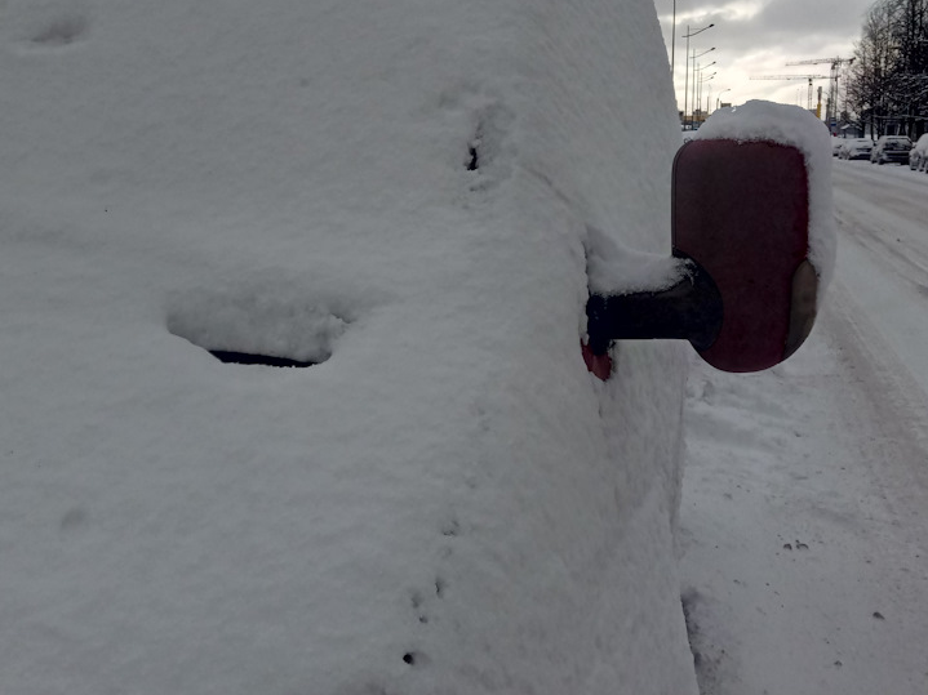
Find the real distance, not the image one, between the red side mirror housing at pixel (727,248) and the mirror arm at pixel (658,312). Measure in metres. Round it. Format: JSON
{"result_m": 0.1}
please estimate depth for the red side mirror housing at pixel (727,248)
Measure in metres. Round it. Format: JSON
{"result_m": 1.2}
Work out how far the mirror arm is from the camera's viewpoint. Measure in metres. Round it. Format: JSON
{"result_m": 1.3}
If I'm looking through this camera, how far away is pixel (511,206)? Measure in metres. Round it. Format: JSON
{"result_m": 1.3}
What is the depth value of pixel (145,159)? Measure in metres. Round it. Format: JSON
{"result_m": 1.4}
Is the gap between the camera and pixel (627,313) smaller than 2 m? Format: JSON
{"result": true}
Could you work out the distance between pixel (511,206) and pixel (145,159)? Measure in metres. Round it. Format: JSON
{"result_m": 0.5}
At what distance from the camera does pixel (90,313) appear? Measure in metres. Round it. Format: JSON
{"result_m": 1.3}
